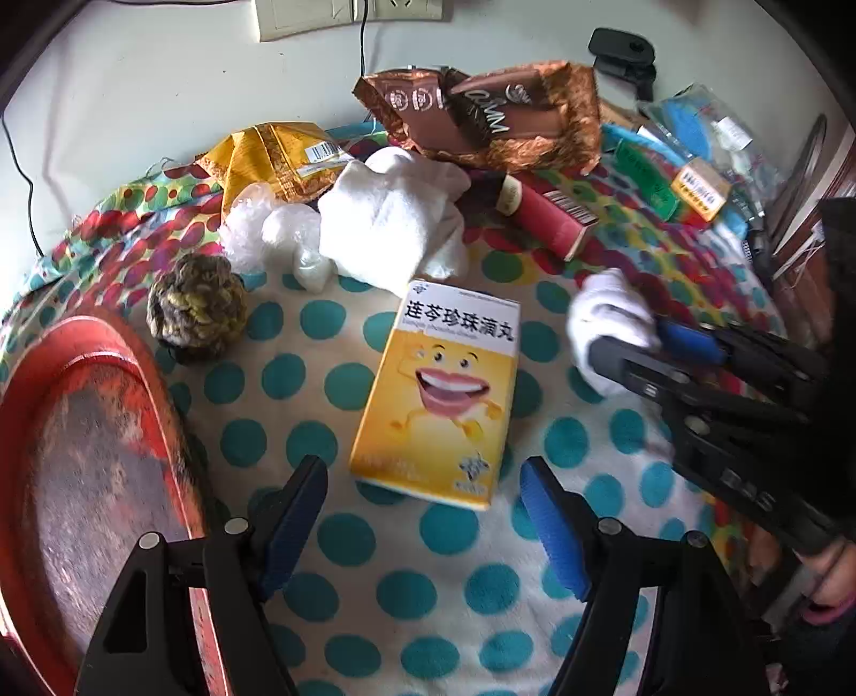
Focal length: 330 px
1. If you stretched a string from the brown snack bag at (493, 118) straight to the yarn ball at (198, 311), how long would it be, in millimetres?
187 millimetres or so.
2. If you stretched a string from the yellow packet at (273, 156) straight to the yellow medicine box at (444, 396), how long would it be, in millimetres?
216 millimetres or so.
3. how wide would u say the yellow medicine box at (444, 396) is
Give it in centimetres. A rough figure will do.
Roughly 5 centimetres.
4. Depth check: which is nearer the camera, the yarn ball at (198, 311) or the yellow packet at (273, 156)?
It looks like the yarn ball is nearer.
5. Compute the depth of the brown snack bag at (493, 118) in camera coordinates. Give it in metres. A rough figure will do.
Roughly 0.15 metres from the viewpoint.
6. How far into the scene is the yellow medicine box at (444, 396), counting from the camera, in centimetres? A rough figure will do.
The camera is 12 centimetres from the yellow medicine box at (444, 396).
